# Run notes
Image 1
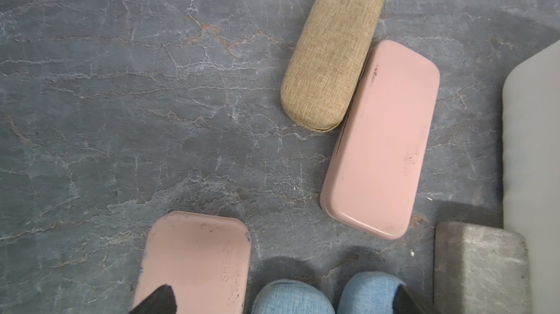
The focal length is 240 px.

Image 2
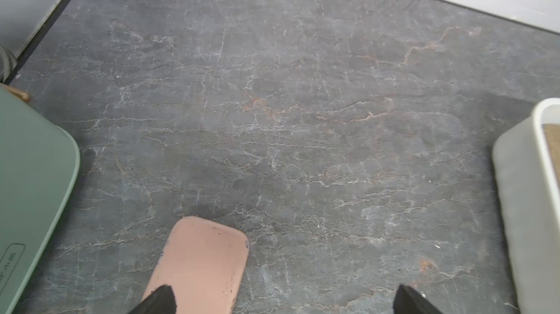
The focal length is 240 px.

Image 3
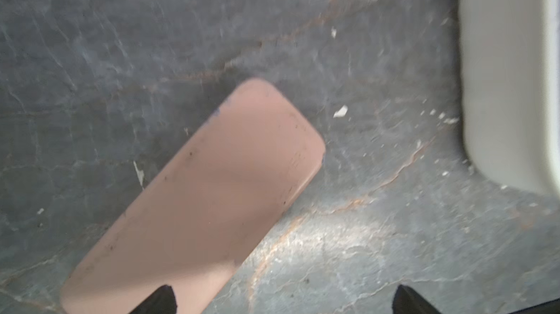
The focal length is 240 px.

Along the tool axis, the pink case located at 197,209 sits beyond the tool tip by 43 mm.
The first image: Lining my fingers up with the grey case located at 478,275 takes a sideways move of 156 mm right.
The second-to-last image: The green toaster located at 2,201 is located 204 mm from the end effector's fingertips.
